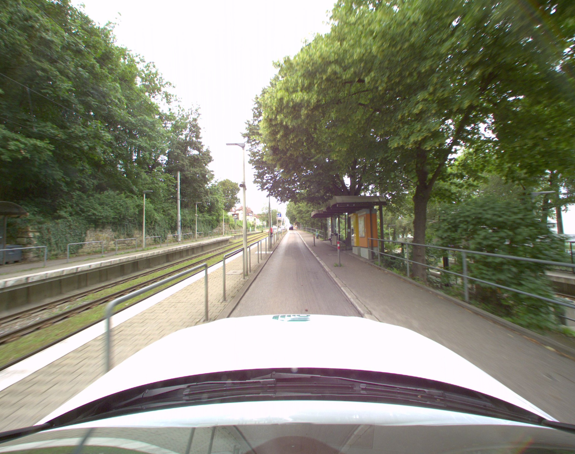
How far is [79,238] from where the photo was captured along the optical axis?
1395cm

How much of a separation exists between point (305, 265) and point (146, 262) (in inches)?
476

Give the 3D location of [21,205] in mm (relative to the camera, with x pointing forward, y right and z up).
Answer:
(12296, -14022, 1135)

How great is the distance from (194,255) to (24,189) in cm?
1204

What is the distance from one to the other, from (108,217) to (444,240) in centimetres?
1905

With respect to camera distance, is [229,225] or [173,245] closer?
[173,245]

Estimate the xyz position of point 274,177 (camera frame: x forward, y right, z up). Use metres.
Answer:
(14.46, -0.82, 3.04)

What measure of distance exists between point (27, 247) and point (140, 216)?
27.5 ft

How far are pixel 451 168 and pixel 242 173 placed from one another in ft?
22.7

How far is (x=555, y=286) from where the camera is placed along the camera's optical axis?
634 inches

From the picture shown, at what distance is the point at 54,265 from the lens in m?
10.7

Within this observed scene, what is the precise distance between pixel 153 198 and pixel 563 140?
2508 centimetres

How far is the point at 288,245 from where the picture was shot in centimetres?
1837

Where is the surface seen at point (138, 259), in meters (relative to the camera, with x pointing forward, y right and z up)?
(13.89, -8.87, -1.94)

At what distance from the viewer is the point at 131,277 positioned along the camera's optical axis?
476 inches

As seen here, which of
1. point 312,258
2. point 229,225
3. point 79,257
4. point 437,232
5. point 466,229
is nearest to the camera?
point 466,229

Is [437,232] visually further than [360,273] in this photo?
No

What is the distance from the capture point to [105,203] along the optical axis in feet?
52.0

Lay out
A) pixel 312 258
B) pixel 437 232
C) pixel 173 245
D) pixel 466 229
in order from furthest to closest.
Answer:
pixel 173 245, pixel 312 258, pixel 437 232, pixel 466 229

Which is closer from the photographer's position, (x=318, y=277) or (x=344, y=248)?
(x=318, y=277)

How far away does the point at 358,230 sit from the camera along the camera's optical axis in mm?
10688

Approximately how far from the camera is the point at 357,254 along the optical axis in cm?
1078

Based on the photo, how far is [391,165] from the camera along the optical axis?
7619mm
